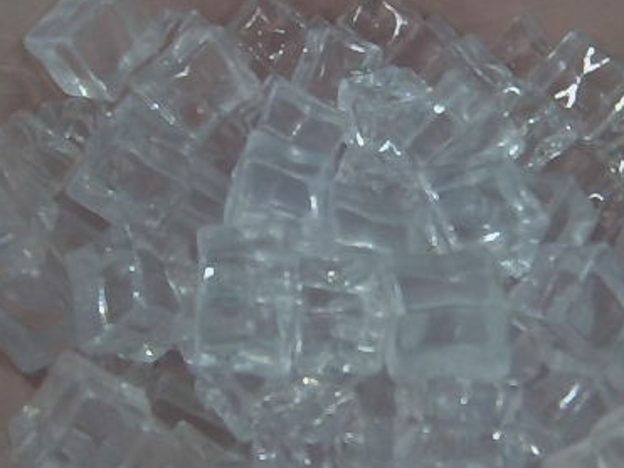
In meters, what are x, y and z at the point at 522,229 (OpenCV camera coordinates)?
(0.048, -0.001, 0.178)

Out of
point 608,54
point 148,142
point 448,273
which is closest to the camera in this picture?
point 448,273

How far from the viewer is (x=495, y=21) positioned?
22.7cm

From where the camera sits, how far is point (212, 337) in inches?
6.38

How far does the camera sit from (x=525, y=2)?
0.222 meters

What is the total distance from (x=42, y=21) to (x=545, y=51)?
0.134 m

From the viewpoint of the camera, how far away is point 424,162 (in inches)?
7.55

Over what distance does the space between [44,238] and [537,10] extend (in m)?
0.147

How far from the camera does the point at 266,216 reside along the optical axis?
17.4cm

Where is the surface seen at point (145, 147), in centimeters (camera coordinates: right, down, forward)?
(-4.0, -2.1, 19.0)

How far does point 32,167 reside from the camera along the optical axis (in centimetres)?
17.0

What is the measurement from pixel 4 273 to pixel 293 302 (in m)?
0.061

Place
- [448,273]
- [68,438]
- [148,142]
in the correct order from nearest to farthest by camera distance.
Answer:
[68,438] → [448,273] → [148,142]

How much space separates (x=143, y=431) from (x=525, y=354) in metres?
0.078

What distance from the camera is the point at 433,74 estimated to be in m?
0.218

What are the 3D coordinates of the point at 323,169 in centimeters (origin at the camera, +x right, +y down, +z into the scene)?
(0.3, -1.5, 18.3)

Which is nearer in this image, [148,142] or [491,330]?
[491,330]

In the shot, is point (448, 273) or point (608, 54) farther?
point (608, 54)

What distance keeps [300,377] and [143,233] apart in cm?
5.0

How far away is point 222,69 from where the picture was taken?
20.4cm

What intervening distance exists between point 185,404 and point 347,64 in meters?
0.102

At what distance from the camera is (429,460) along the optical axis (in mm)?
149

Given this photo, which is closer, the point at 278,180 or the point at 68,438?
the point at 68,438
